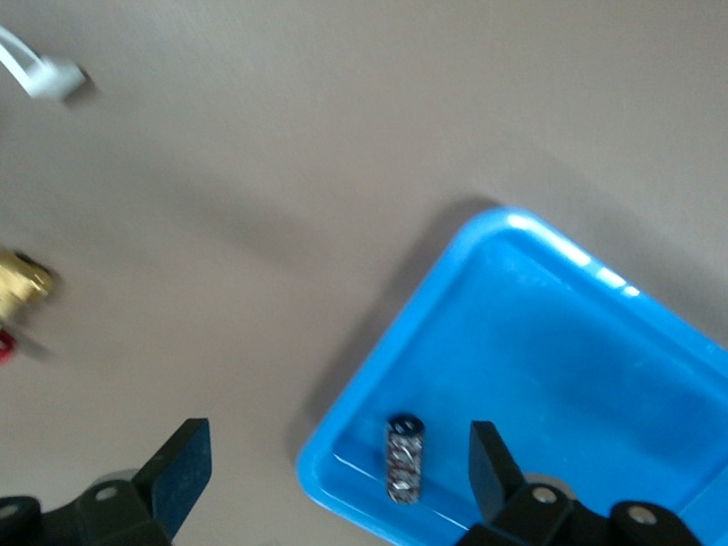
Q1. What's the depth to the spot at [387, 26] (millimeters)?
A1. 276 millimeters

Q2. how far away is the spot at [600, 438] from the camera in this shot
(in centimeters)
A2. 35.1 centimeters

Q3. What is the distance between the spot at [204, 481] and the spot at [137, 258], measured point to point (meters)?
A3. 0.218 meters

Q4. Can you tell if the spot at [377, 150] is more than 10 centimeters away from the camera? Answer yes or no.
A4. yes

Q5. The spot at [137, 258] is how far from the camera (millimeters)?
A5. 315 millimeters

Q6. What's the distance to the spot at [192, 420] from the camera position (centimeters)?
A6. 14.6 centimeters

